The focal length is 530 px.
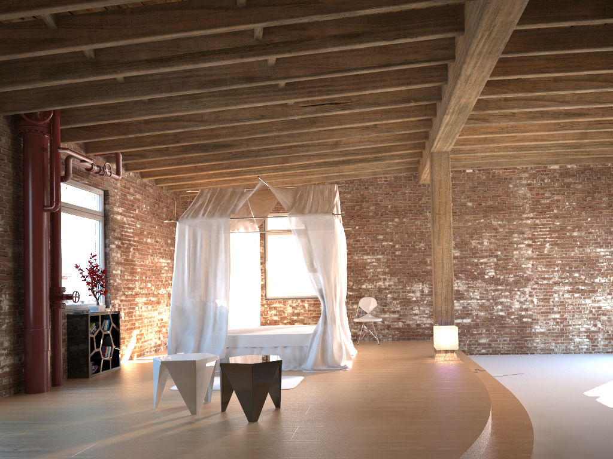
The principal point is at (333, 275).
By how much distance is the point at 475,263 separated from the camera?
10477 mm

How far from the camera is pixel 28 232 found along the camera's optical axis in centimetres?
595

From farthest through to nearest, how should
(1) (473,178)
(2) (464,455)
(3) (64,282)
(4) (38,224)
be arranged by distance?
1. (1) (473,178)
2. (3) (64,282)
3. (4) (38,224)
4. (2) (464,455)

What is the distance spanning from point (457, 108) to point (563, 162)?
5271 mm

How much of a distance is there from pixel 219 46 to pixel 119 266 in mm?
4614

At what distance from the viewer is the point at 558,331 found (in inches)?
406

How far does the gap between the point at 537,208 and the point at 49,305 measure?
8.61 meters

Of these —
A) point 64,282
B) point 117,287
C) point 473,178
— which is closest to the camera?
point 64,282

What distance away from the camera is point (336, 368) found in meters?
7.00

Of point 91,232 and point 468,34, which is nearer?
point 468,34

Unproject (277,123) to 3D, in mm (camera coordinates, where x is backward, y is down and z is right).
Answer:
(-7245, -2085, -768)

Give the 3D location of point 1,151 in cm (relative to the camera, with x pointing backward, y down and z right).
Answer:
(-581, -136, -365)

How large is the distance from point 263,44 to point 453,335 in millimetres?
4669

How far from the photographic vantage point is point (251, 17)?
4.29 metres

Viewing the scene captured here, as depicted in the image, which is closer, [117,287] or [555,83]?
[555,83]

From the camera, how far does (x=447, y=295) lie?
7.93 meters

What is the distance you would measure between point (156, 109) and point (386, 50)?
9.03 feet

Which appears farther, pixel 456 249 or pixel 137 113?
pixel 456 249

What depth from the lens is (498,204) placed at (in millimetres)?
10461

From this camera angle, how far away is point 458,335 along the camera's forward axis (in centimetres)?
1047

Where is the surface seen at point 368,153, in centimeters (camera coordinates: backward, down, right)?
(-889, -205, 59)

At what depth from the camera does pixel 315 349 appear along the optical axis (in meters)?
7.05

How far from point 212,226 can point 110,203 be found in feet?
6.53
